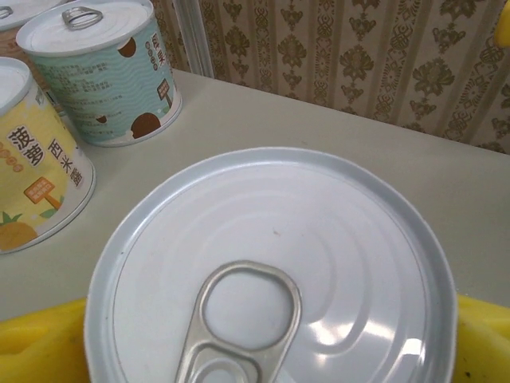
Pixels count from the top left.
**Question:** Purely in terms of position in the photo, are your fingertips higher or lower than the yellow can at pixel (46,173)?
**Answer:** Lower

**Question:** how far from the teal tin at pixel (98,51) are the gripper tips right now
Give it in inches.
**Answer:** Approximately 5.7 in

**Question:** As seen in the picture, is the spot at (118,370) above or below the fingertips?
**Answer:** Below

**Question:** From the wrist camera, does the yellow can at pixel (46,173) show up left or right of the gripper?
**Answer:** Left

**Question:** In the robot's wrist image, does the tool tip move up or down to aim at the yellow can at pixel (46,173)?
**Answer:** Up

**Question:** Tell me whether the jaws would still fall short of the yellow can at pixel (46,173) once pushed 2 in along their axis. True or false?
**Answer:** True

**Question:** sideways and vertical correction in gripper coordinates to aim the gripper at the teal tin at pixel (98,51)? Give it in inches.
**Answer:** 3.2 in left / 2.7 in up

